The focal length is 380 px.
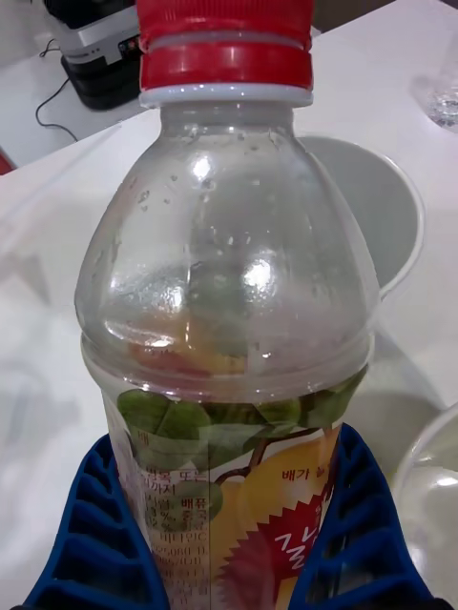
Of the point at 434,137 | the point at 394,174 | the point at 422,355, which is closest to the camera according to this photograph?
the point at 394,174

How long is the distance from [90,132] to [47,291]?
1812 mm

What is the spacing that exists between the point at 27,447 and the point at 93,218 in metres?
0.391

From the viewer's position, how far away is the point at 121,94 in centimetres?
213.9

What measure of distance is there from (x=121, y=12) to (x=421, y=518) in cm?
240.2

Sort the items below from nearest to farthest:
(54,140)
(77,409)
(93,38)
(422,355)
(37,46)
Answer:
(422,355) < (77,409) < (93,38) < (54,140) < (37,46)

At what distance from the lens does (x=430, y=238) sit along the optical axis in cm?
55.1

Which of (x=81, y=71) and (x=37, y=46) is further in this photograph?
(x=37, y=46)

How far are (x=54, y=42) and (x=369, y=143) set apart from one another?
2.897 meters

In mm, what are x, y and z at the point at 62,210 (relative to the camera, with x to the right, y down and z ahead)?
(-303, -182, 695)

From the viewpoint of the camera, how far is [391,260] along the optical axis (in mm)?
333

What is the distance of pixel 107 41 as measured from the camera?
1909 mm

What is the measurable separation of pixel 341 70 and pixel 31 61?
264.1 cm

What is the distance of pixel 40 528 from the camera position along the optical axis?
1.446 feet

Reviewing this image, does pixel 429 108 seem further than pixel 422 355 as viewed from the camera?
Yes

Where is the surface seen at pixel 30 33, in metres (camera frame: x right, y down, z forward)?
(-1.407, -1.982, 2.676)

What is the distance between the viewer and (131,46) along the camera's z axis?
197.1cm

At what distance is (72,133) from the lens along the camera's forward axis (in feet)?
6.836

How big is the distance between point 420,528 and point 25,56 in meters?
3.362

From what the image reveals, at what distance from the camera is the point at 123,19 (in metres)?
1.898

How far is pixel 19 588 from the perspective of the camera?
41.4 centimetres

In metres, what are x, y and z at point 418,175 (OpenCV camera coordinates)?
(0.319, -0.218, 0.613)

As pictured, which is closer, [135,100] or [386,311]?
[386,311]
